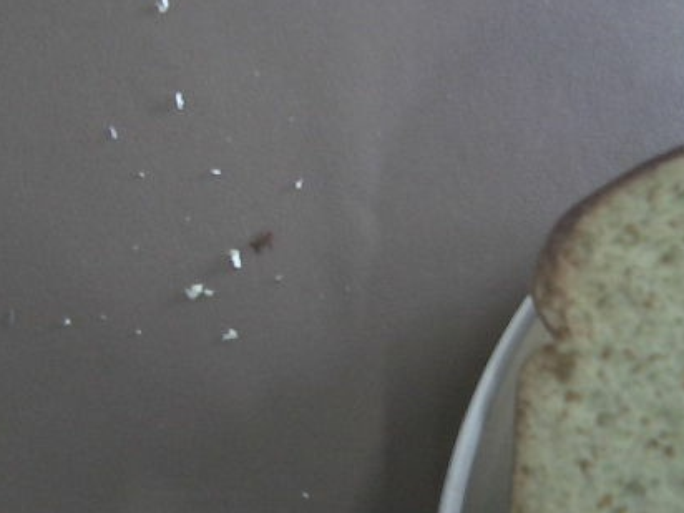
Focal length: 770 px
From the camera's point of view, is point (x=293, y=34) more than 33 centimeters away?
no

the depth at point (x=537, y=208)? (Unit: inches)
Approximately 6.7 inches.

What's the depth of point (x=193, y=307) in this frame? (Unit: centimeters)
The depth is 15.8 centimeters.

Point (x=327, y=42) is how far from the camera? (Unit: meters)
Close to 0.160 meters.

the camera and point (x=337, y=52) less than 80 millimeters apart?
no

